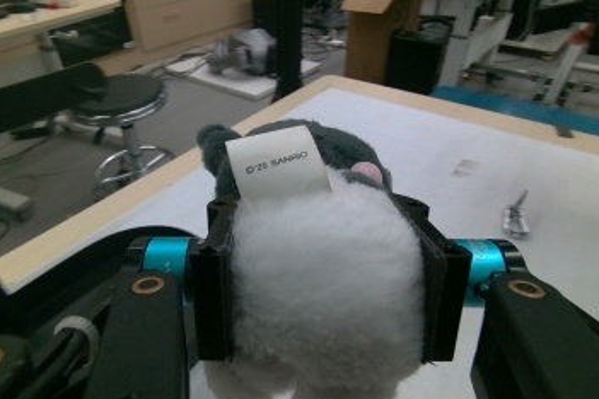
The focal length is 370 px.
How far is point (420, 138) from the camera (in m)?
0.557
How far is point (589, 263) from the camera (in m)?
0.362
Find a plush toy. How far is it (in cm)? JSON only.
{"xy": [326, 256], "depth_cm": 7.4}
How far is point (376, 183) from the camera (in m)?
0.100
